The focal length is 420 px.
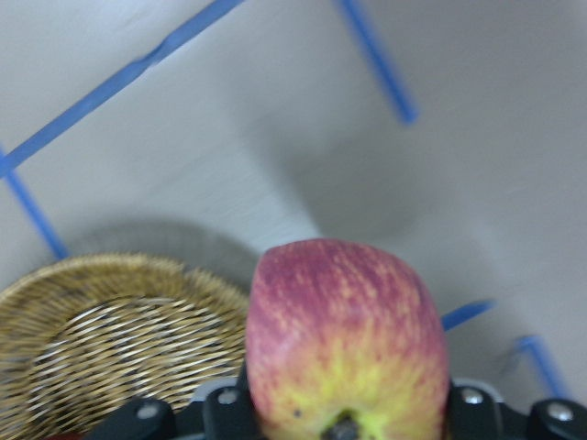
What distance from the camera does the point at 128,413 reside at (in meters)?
0.105

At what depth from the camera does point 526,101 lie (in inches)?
9.81

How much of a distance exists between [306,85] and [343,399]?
0.646 ft

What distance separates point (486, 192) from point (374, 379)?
18.8 cm

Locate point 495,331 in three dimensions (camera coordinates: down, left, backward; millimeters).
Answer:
(72, -126, -270)

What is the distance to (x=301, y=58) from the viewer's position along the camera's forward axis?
0.255m

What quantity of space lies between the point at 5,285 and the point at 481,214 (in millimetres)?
320

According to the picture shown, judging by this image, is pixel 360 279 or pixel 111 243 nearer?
pixel 360 279

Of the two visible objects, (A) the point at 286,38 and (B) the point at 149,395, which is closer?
(A) the point at 286,38

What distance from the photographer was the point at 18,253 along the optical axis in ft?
0.944

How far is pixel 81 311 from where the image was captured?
281 mm

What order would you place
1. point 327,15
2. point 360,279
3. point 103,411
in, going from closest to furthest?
point 360,279, point 327,15, point 103,411

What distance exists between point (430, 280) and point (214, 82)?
0.184m

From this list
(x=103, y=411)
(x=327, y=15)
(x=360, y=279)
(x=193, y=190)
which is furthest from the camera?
(x=103, y=411)

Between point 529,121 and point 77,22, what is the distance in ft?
0.924

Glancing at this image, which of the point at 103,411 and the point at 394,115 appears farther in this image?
the point at 103,411

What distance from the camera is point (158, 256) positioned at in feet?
0.907

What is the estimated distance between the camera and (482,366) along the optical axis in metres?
0.274

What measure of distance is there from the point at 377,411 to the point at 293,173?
178mm

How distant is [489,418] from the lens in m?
0.104

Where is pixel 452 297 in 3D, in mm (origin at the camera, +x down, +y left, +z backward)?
(50, -98, -269)

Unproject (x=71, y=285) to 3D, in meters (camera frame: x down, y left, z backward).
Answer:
(0.041, 0.139, -0.262)

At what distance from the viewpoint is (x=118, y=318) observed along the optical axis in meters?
0.280
